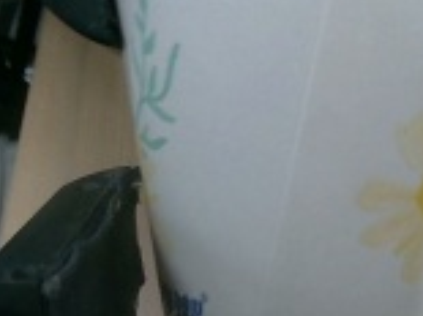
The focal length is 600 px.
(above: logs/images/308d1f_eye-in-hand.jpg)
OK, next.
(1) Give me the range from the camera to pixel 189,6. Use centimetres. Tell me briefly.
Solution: It's roughly 7.1 centimetres from the lens.
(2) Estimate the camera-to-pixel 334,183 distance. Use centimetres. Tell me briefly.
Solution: Approximately 7.1 centimetres.
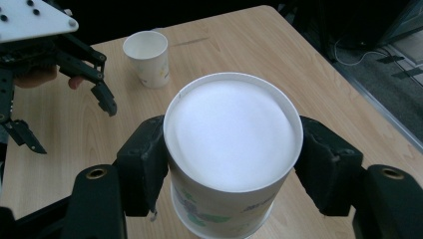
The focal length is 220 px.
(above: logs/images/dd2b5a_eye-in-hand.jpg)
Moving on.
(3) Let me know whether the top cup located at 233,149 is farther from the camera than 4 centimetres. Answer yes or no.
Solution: yes
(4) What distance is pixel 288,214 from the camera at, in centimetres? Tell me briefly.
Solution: Looks like 28.6 centimetres.
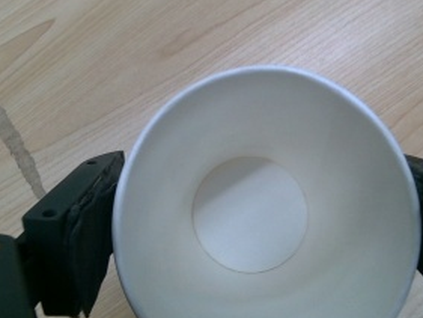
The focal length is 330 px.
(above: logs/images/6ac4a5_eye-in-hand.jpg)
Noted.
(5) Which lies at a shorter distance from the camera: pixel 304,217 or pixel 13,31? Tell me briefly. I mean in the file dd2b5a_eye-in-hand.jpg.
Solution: Pixel 13,31.
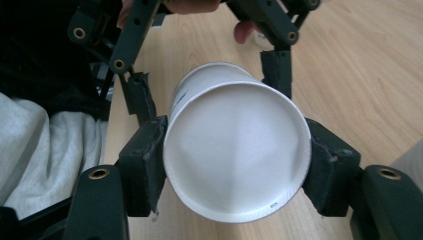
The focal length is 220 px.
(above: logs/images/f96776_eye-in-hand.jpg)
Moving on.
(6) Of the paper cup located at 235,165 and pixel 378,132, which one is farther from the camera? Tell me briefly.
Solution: Pixel 378,132 is further away.
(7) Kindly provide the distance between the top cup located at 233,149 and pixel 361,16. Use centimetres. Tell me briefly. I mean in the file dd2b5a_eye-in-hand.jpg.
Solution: About 163.8 centimetres apart.
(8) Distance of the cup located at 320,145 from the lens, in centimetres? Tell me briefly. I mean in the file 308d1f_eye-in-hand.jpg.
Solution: Approximately 7.0 centimetres.
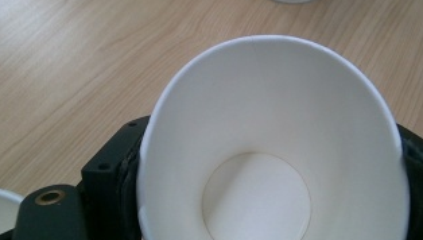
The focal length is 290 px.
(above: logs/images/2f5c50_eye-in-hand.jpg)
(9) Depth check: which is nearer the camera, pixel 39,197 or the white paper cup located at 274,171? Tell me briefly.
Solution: Pixel 39,197, it seems.
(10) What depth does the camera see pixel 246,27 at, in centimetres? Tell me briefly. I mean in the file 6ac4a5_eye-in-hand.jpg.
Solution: 16.7 centimetres, roughly.
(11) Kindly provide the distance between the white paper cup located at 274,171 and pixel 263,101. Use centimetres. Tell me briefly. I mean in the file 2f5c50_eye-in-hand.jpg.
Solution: Around 4.5 centimetres, point to point.
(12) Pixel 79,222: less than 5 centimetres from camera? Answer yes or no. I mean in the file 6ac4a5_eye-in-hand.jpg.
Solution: no
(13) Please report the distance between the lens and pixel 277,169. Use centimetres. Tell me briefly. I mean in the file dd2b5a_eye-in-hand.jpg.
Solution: It's roughly 7.7 centimetres from the lens.
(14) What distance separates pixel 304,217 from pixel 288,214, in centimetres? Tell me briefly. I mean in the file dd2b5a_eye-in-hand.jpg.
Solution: It's about 2.1 centimetres.
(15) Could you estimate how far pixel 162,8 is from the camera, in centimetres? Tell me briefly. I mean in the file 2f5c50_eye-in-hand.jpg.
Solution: I'd estimate 23.6 centimetres.
